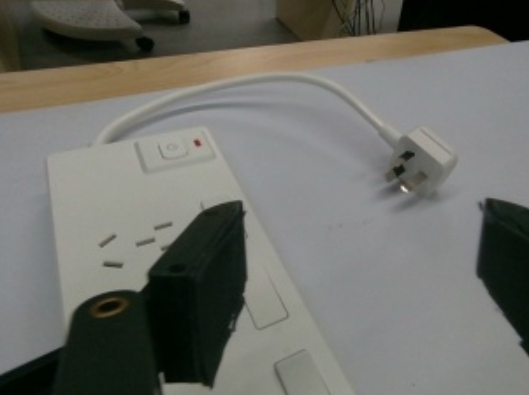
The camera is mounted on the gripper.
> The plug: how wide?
38 millimeters
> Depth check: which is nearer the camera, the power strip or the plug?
the power strip
